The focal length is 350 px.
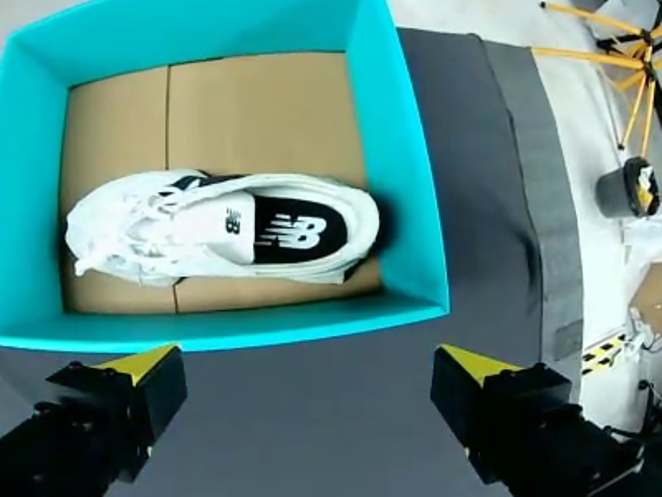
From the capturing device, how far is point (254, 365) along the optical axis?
338 millimetres

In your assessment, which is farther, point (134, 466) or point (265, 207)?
point (265, 207)

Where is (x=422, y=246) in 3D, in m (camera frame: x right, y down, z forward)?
(0.066, -0.001, 0.246)

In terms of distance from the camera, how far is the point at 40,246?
0.885ft

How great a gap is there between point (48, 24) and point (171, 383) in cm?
34.4

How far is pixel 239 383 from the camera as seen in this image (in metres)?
0.335

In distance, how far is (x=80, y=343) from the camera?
0.616ft

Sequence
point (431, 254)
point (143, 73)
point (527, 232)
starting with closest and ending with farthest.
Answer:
point (431, 254) < point (143, 73) < point (527, 232)

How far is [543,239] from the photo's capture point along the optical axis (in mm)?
398

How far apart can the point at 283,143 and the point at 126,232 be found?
185 millimetres

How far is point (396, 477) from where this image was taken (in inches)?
13.97

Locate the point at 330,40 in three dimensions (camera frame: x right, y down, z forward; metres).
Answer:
(0.002, -0.232, 0.340)

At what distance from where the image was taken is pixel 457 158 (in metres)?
0.383

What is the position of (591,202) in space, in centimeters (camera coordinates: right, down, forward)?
(125.0, -18.9, 131.2)

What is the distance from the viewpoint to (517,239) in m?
0.391

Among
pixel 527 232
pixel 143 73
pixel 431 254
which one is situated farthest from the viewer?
pixel 527 232

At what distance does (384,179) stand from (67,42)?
0.357 meters

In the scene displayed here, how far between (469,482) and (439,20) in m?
1.615

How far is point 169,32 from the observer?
274 mm

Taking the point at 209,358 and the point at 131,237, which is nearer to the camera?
the point at 131,237

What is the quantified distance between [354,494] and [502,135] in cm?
48.5

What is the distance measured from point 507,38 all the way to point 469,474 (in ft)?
5.708

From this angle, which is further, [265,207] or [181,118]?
[181,118]
